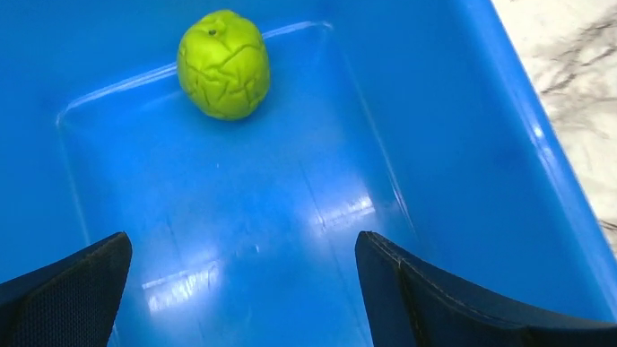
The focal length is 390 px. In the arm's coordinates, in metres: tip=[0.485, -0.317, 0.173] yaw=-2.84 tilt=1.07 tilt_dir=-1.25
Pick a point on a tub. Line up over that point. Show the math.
Tub: pixel (542, 151)
Spot straight below the gripper: (257, 253)
Error right in the picture ≈ 0.133 m
Error up in the picture ≈ 0.040 m
Picture right, in the arm's axes = (cos(yaw), sin(yaw)) = (cos(-2.84), sin(-2.84)) = (-0.955, -0.297)
Picture up, in the arm's axes = (-sin(yaw), cos(yaw)) = (0.297, -0.955)
Move = error right * picture right + error up * picture up = 0.133 * (-0.955, -0.297) + 0.040 * (0.297, -0.955) = (-0.115, -0.078) m
Target = tip + move = (0.485, -0.317) + (-0.115, -0.078) = (0.370, -0.395) m
Length of the move = sqrt((-0.115)^2 + (-0.078)^2) = 0.139 m
Already lined up (within 0.02 m)? 0.139 >= 0.02, so no
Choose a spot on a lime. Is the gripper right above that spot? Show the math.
Lime: pixel (223, 64)
Spot straight below the gripper: (257, 253)
Error right in the picture ≈ -0.019 m
Error up in the picture ≈ 0.117 m
Picture right, in the arm's axes = (cos(yaw), sin(yaw)) = (cos(-2.84), sin(-2.84)) = (-0.955, -0.297)
Picture up, in the arm's axes = (-sin(yaw), cos(yaw)) = (0.297, -0.955)
Move = error right * picture right + error up * picture up = -0.019 * (-0.955, -0.297) + 0.117 * (0.297, -0.955) = (0.053, -0.106) m
Target = tip + move = (0.485, -0.317) + (0.053, -0.106) = (0.538, -0.423) m
Length of the move = sqrt(0.053^2 + (-0.106)^2) = 0.119 m
Lined up (within 0.02 m)? 0.119 >= 0.02, so no
